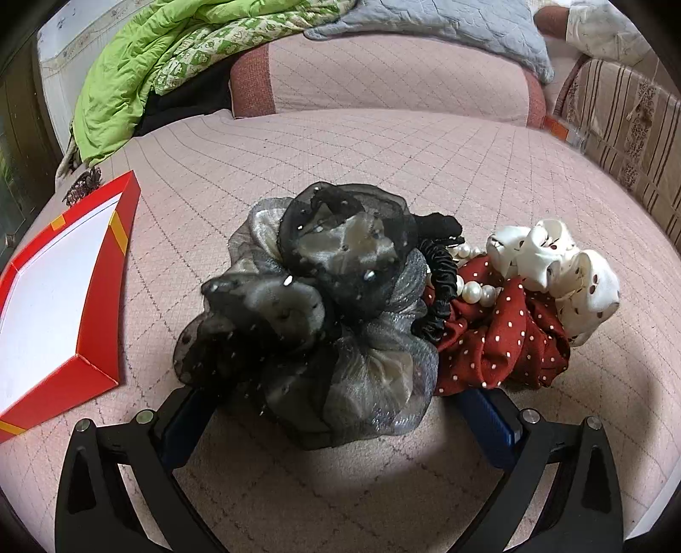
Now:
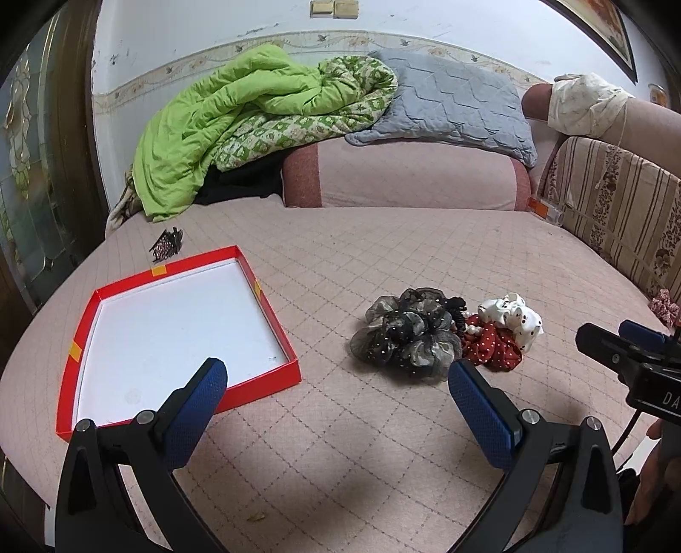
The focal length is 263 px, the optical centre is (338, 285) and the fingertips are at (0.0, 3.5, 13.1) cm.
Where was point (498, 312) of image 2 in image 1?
[536, 258]
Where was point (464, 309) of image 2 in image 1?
[460, 241]
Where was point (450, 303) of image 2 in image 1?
[426, 227]
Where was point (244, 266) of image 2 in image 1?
[125, 201]
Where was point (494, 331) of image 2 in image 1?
[524, 303]
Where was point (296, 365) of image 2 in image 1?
[87, 361]
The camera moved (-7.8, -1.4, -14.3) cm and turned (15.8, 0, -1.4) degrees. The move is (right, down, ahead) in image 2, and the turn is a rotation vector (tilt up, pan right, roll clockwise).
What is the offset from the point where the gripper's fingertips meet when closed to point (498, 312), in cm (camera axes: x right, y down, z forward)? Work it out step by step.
In image 1: (536, 258)
Lens distortion: too large to triangulate
Depth ~ 22.7 cm
Right of the camera ~ 15.9 cm
Down from the camera ~ 2.7 cm
Offset = (right, down, depth) - fingertips = (15.9, 2.7, 22.7) - (0.0, 3.5, 13.1) = (15.9, -0.8, 9.6) cm
Between the fingers? no
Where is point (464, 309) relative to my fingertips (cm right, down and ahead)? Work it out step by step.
In image 1: (460, 241)
Lens distortion: small
With the camera's turn undone = (460, 241) rotated by (-15.8, 0, 1.4) degrees = (459, 317)
Parallax in y = 317 - 309 = 8 px, too small to triangulate
Depth ~ 28.4 cm
Right of the camera ~ 14.9 cm
Down from the camera ~ 2.9 cm
Offset = (right, down, depth) - fingertips = (14.9, 2.9, 28.4) - (0.0, 3.5, 13.1) = (14.9, -0.6, 15.3) cm
Between the fingers? no
